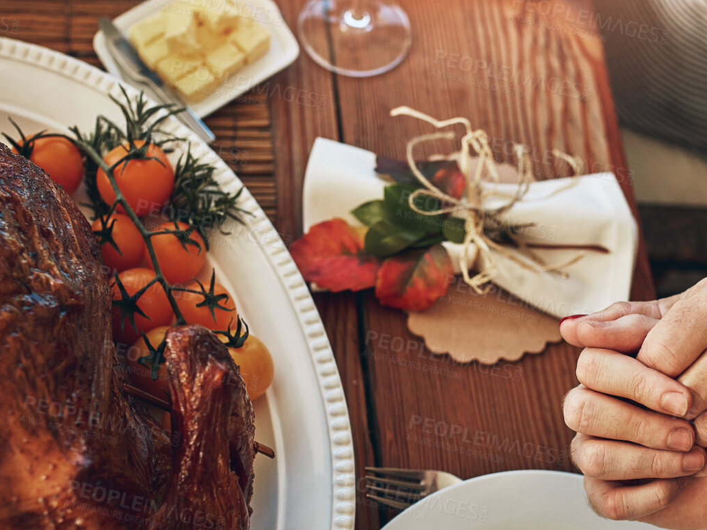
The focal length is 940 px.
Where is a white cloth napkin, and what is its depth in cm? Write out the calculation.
Pixel: (549, 215)
Edge pixels: (305, 173), (632, 260)
Size in pixels = √((632 − 305)² + (260 − 173)²) = 338 px
Actual size ≈ 21.1 cm
Distance from the camera = focal length × actual size ÷ size in pixels = 940 × 21.1 ÷ 338 = 58.7 cm
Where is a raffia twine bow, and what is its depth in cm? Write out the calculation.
Pixel: (480, 199)
Edge pixels: (405, 105), (528, 268)
Size in pixels = √((528 − 405)² + (268 − 105)²) = 204 px
Actual size ≈ 12.6 cm
Distance from the camera = focal length × actual size ÷ size in pixels = 940 × 12.6 ÷ 204 = 58.1 cm
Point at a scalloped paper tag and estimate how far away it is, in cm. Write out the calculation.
Pixel: (484, 326)
Edge pixels: (408, 320), (562, 336)
Size in pixels = √((562 − 408)² + (336 − 320)²) = 155 px
Actual size ≈ 9.6 cm
Distance from the camera = focal length × actual size ÷ size in pixels = 940 × 9.6 ÷ 155 = 58.2 cm
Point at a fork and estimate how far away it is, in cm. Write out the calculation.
Pixel: (405, 484)
Edge pixels: (366, 489), (461, 480)
Size in pixels = √((461 − 366)² + (489 − 480)²) = 95 px
Actual size ≈ 5.3 cm
Distance from the camera = focal length × actual size ÷ size in pixels = 940 × 5.3 ÷ 95 = 52.4 cm
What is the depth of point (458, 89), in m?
0.653
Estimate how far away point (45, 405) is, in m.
0.378
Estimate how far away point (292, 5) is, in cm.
64.5
